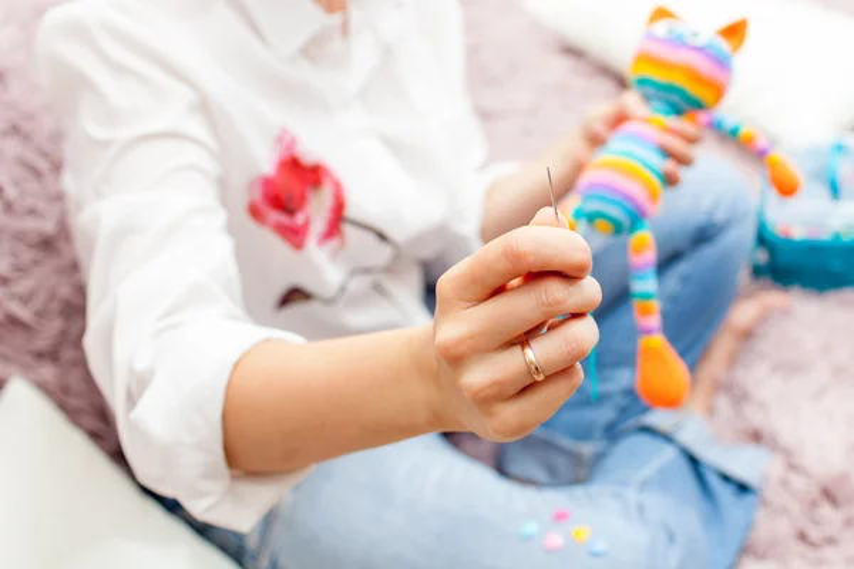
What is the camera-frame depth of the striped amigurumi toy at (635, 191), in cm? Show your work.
Edge pixels: (655, 8), (678, 407)
True size across the line of sight ≈ 26.3 cm
Apparent size = √((678 - 655)² + (407 - 8)²) = 400 px
Focal length ≈ 830 px
Distance from the camera = focal length × true size / apparent size = 830 × 26.3 / 400 = 54.6 cm
